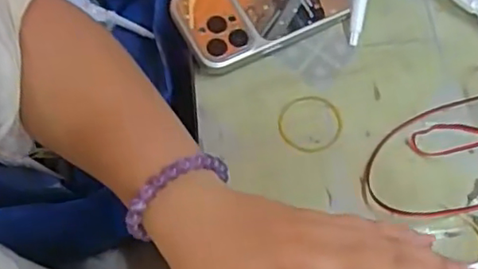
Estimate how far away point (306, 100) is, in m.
0.436
